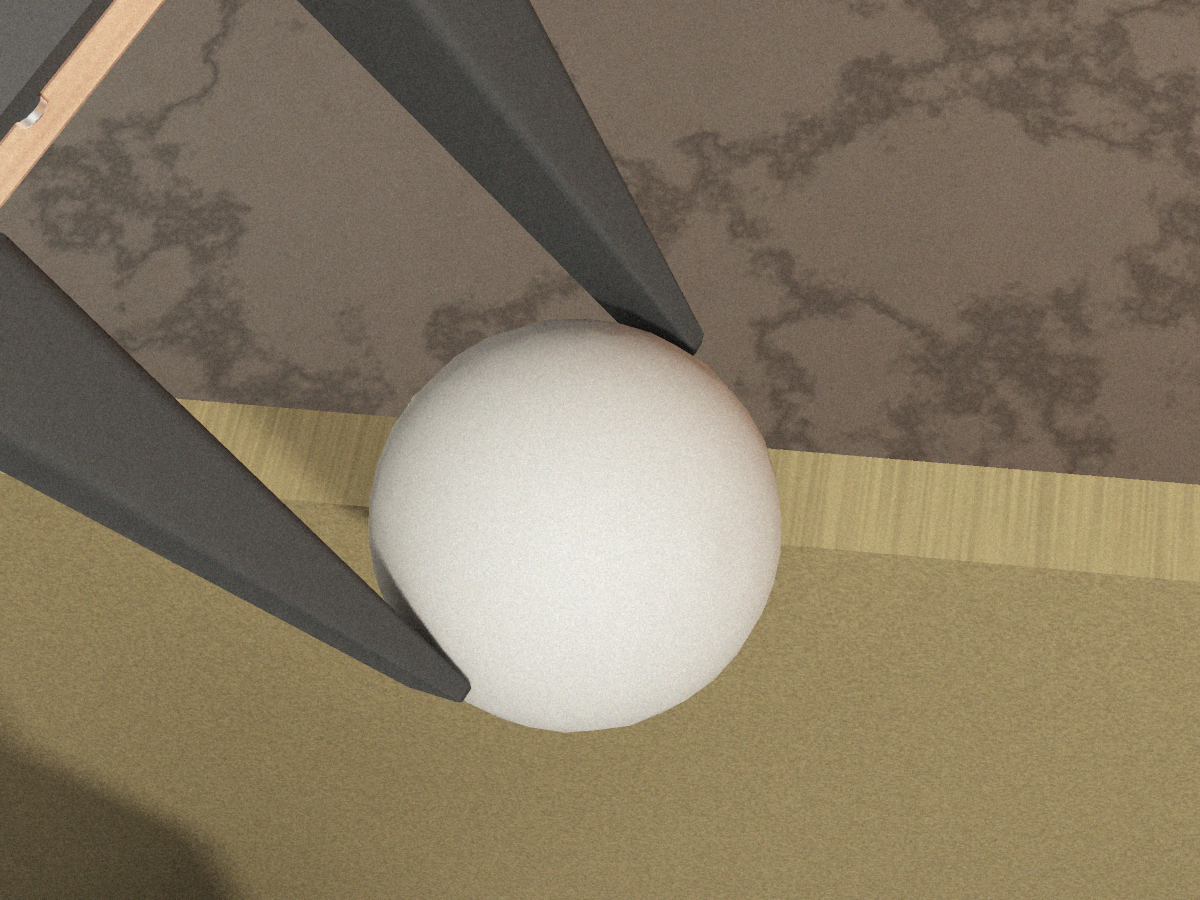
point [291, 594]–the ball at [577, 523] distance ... 4.4cm
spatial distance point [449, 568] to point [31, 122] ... 9.5cm
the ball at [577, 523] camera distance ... 38.8cm
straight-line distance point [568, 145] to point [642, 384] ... 3.8cm
